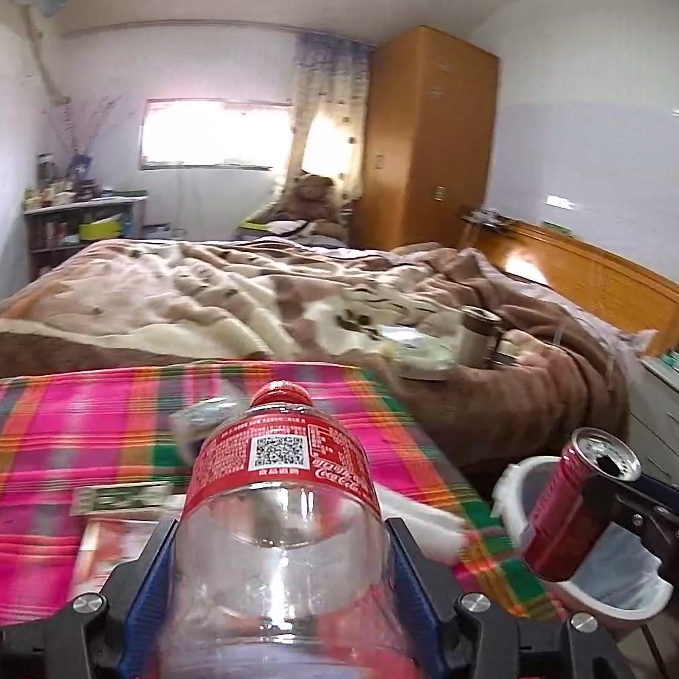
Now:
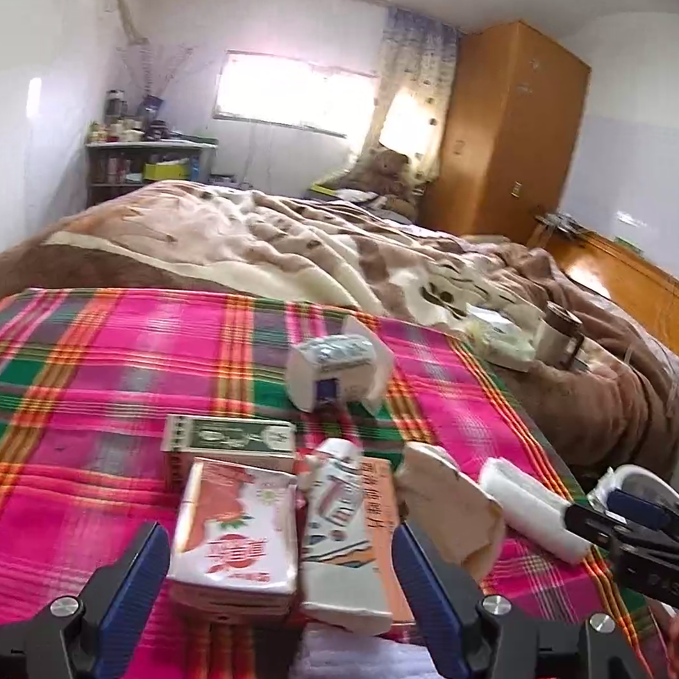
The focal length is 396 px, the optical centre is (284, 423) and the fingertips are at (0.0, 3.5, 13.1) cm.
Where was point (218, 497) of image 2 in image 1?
[108, 546]
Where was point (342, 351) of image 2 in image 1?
[211, 414]
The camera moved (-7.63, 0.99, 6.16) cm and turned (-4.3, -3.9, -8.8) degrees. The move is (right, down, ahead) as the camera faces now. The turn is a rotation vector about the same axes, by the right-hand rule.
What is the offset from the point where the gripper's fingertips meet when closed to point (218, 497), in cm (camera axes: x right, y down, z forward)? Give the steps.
Same point in image 1: (108, 546)
Lens distortion: too large to triangulate
Depth by eye ≈ 17.6 cm
Right of the camera = (x − centre x) × depth / focal length = (218 − 284) × 17.6 / 396 = -2.9 cm
Down from the camera = (y − centre y) × depth / focal length = (497 − 423) × 17.6 / 396 = 3.3 cm
From the fingertips = (right, down, depth) − fingertips = (-2.9, 3.3, 17.6) − (0.0, 3.5, 13.1) = (-2.9, -0.2, 4.5) cm
Between the fingers? no
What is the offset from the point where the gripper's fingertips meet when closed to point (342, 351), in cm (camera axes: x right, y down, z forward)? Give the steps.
Same point in image 1: (211, 414)
Lens distortion: small
With the camera's turn undone = (211, 414) rotated by (4.3, 3.9, 8.8) degrees = (243, 376)
Parallax in x = 243 − 342 = -99 px
Pixels from centre = 243 − 284 = -41 px
Depth = (focal length × move right − pixels from centre × move ahead) / parallax = (396 × (-7.63) − (-41) × 6.16) / (-99) = (-3021.48 − (-252.56)) / (-99) = -2768.92 / (-99) = 28.0 cm
Right of the camera = (x − centre x) × depth / focal length = (342 − 284) × 28.0 / 396 = 4.1 cm
Down from the camera = (y − centre y) × depth / focal length = (351 − 423) × 28.0 / 396 = -5.1 cm
From the fingertips = (right, down, depth) − fingertips = (4.1, -5.1, 28.0) − (0.0, 3.5, 13.1) = (4.1, -8.6, 14.9) cm
Between the fingers? no
